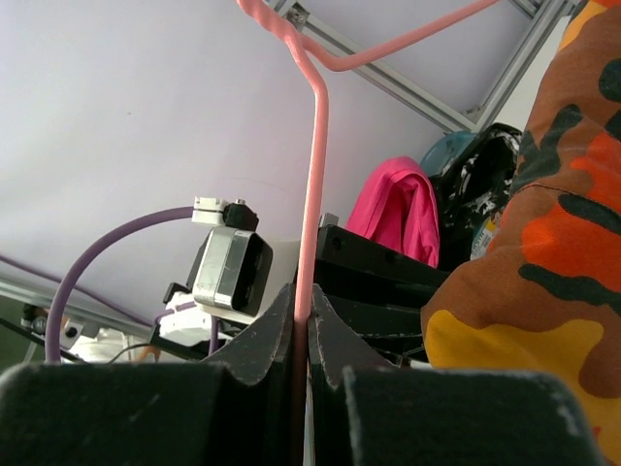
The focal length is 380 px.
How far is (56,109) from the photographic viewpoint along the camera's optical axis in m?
0.68

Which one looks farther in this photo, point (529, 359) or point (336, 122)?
point (336, 122)

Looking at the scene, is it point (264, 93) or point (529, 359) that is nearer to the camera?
point (529, 359)

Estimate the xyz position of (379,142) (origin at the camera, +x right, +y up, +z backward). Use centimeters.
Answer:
(15.0, 20.3, -81.9)

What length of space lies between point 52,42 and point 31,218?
0.34 metres

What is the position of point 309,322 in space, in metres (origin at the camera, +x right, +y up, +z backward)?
(0.000, -0.023, -0.101)

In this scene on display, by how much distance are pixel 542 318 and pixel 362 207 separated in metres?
0.50

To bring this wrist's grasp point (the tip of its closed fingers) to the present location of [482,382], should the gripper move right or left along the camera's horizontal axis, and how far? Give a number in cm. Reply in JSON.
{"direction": "right", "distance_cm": 1.9}

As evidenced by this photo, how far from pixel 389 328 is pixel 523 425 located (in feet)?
0.57

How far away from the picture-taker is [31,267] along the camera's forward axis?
2.593ft

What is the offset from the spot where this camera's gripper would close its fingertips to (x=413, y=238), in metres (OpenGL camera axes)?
(0.156, 0.017, -0.412)

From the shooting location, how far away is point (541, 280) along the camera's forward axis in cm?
14.7

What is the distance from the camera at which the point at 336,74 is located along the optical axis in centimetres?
74.4

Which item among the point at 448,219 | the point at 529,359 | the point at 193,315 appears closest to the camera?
the point at 529,359

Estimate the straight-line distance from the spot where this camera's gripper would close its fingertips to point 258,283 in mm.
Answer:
53

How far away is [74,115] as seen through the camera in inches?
27.17

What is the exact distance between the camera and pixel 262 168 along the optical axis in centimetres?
79.6

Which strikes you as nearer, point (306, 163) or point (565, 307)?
point (565, 307)

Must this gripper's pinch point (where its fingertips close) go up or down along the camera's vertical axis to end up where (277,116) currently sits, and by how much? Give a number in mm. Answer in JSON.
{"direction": "up", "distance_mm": 260}

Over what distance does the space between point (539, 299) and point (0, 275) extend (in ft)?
3.16

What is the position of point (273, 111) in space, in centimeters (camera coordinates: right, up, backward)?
(-7.4, 24.8, -75.3)

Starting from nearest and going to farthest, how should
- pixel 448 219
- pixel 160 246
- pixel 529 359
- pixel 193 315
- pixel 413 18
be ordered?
pixel 529 359 → pixel 193 315 → pixel 448 219 → pixel 413 18 → pixel 160 246

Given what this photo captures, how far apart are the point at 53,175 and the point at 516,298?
0.83 metres

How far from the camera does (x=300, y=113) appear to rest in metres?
0.76

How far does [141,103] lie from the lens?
704 millimetres

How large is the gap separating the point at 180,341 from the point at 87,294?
0.45 metres

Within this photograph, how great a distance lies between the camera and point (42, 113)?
2.226 feet
